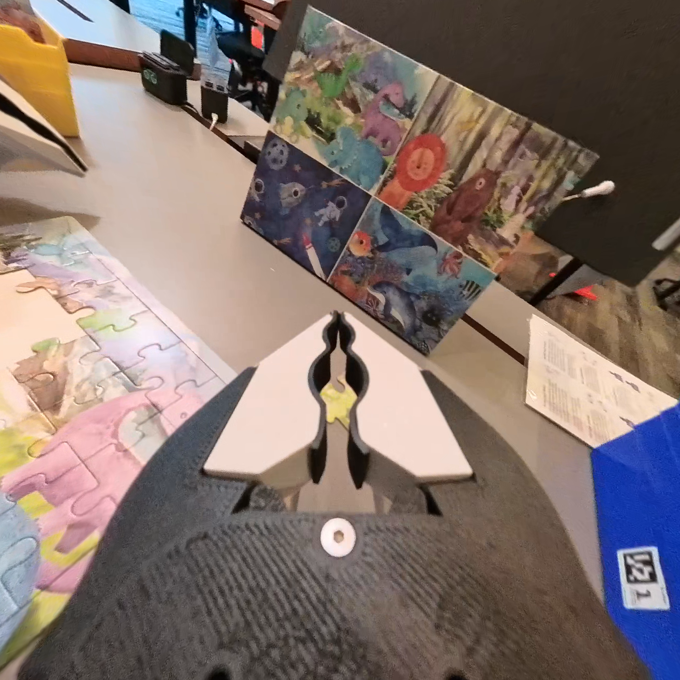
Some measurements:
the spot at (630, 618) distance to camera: 19.7 cm
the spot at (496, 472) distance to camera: 6.4 cm
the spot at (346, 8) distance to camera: 29.5 cm
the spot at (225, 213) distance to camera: 38.3 cm
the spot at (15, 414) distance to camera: 17.6 cm
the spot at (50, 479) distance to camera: 16.3 cm
